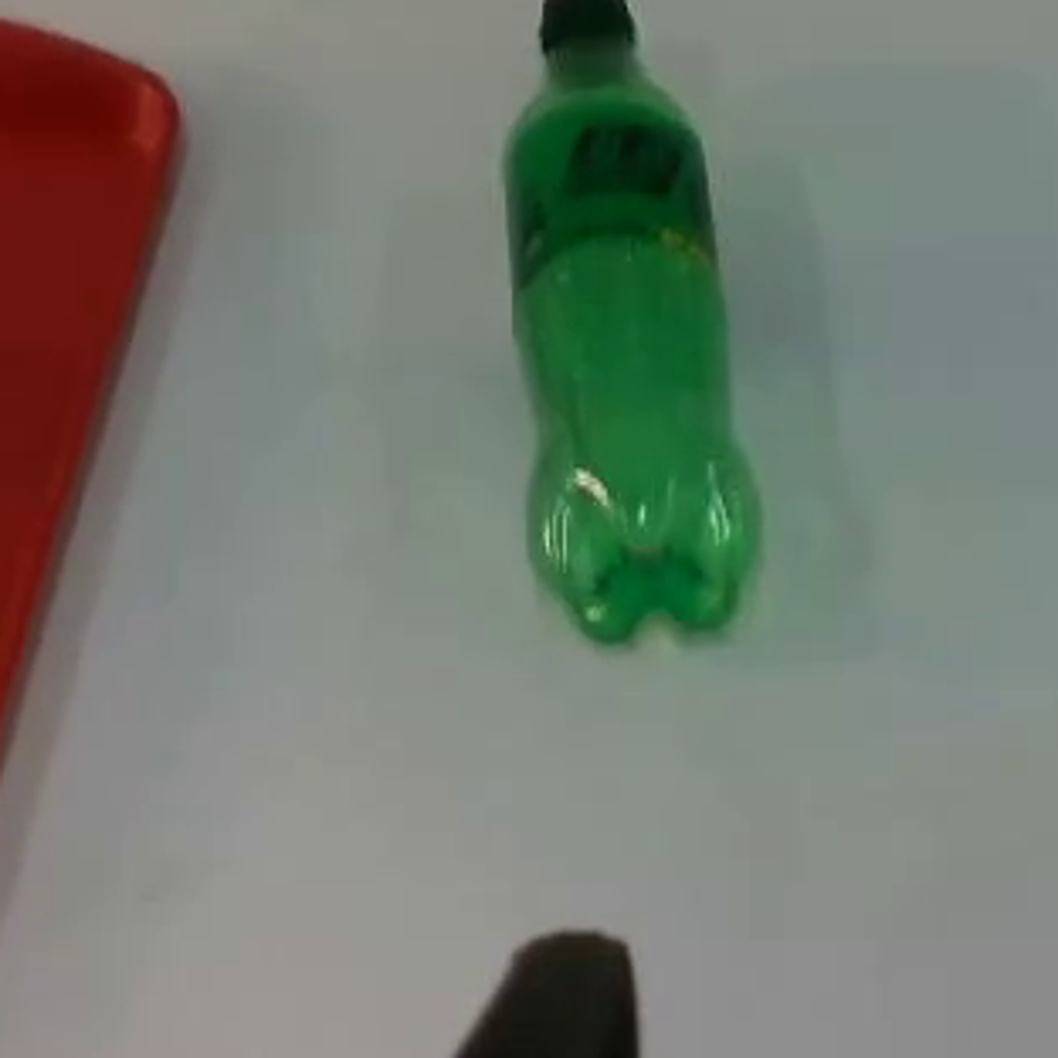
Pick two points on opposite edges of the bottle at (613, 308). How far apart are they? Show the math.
True span ≈ 5.7 cm
Edges: (517, 315), (724, 301)
Span in pixels = √((724 − 517)² + (315 − 301)²) = 207 px
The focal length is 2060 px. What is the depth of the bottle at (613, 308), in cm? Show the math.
Depth = focal length × true span ÷ span in pixels = 2060 × 5.7 ÷ 207 = 56.7 cm
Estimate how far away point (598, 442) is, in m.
0.534
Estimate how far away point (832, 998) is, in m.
0.484
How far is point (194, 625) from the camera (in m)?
0.564
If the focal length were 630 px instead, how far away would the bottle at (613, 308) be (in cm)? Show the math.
Depth = focal length × true span ÷ span in pixels = 630 × 5.7 ÷ 207 = 17.3 cm
